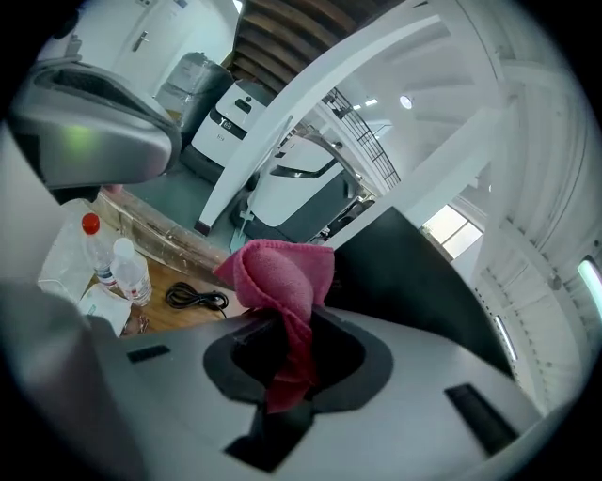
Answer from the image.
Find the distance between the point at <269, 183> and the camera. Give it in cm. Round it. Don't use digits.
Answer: one hundred six centimetres
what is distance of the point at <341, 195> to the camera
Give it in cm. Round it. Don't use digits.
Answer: one hundred ten centimetres
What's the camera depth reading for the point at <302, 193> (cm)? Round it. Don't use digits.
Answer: one hundred nine centimetres
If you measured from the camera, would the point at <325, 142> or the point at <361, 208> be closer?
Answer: the point at <325, 142>
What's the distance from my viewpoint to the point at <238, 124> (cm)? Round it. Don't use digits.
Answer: one hundred five centimetres
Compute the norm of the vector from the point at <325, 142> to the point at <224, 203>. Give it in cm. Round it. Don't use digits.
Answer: eighty-six centimetres
